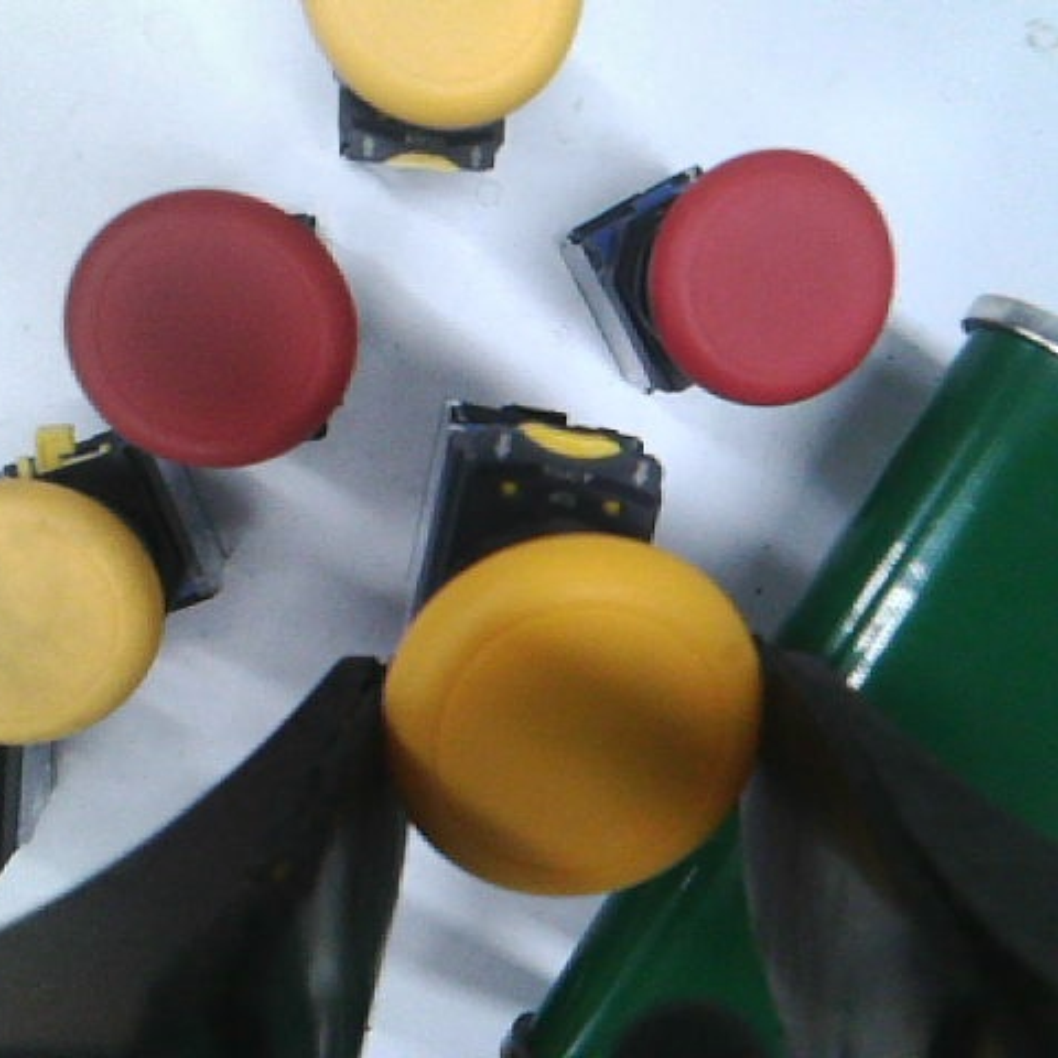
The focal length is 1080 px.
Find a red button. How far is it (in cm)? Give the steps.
Location: (210, 309)
Edges: (67, 327), (355, 327)
Apparent span = 355 − 67 = 288 px
Physical span ≈ 3.8 cm
Depth = focal length × physical span ÷ apparent span = 1080 × 3.8 ÷ 288 = 14.2 cm
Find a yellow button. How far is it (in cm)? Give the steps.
Location: (16, 594)
Edges: (15, 481), (15, 741)
Apparent span = 741 − 481 = 260 px
Physical span ≈ 3.7 cm
Depth = focal length × physical span ÷ apparent span = 1080 × 3.7 ÷ 260 = 15.4 cm
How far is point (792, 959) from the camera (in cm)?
10.7
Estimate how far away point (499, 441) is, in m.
0.150
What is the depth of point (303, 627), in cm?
23.4
